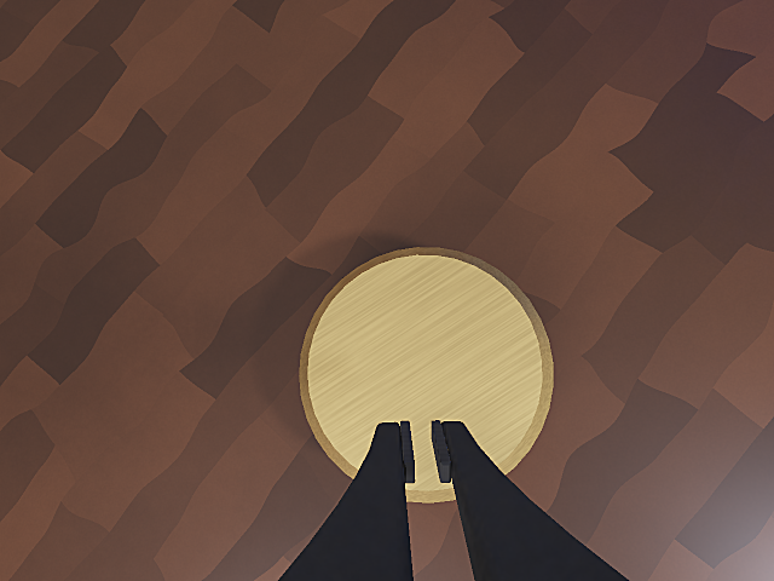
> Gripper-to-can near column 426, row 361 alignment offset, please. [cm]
0.5 right, 0.3 up
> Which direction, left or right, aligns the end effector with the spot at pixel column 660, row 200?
right
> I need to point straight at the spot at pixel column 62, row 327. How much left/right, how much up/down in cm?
14.4 left, 0.1 up
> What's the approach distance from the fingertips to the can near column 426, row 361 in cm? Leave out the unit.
4.7
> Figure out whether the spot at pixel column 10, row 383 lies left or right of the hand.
left
